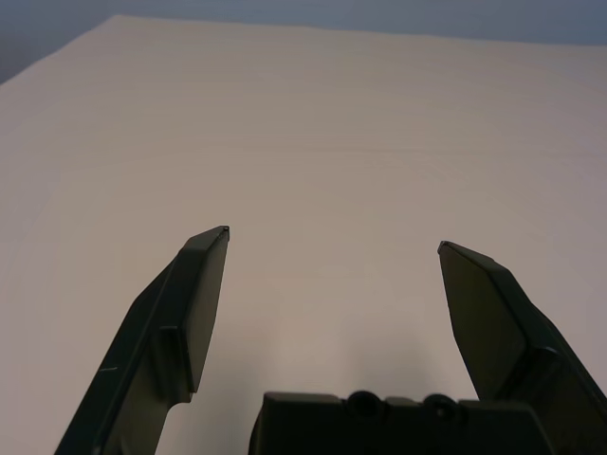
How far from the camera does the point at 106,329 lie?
189 mm

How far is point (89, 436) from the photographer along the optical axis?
5.7 centimetres
